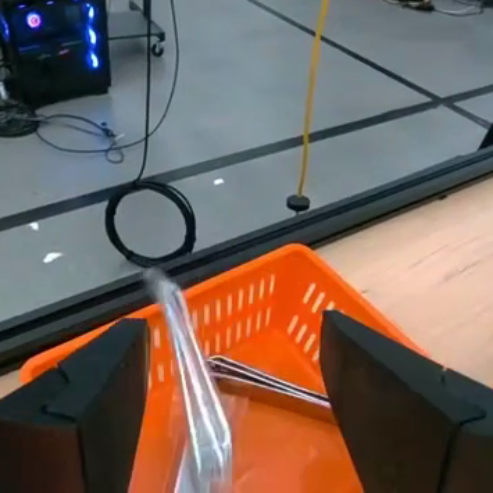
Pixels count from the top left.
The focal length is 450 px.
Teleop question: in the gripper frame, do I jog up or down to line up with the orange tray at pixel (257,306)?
down
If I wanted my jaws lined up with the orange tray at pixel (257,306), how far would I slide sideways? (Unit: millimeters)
26 mm to the right
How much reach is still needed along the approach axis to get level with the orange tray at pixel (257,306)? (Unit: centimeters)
roughly 12.6 cm
